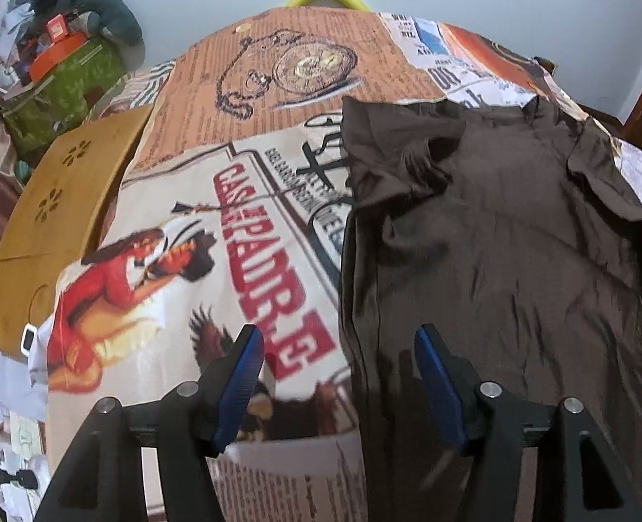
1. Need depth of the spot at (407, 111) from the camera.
26.2 cm.
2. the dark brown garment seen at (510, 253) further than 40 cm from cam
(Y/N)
N.
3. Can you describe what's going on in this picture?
A dark piece of clothing is spread out on a surface covered with a newspaper-style print, and two black gripper jaws with blue pads reach in from the bottom. On the left there is a brown cardboard box and some clutter, with a pale wall behind.
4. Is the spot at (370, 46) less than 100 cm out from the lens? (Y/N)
Y.
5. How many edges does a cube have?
Twelve edges
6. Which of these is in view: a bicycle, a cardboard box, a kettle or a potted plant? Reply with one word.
Box
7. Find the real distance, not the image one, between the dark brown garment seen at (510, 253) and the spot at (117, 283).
I'd say 26.8 cm.
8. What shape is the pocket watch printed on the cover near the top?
The printed watch is round.
